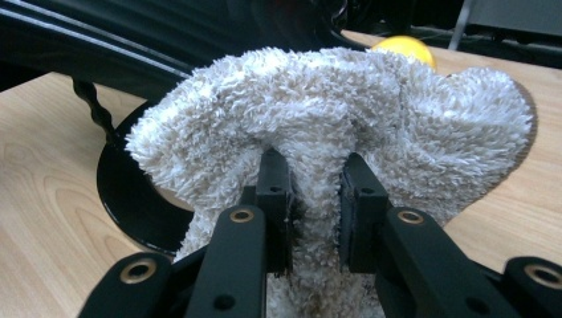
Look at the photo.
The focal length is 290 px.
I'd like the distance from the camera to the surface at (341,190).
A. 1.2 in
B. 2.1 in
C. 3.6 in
C. 3.6 in
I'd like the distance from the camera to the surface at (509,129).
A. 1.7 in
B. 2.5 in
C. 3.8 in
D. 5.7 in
C. 3.8 in
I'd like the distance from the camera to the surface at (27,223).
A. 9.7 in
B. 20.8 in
A. 9.7 in
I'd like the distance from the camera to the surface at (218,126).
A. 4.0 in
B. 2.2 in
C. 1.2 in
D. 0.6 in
A. 4.0 in
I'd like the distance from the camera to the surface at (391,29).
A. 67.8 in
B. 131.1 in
A. 67.8 in
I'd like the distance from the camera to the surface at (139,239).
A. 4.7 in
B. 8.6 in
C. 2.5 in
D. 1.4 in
B. 8.6 in
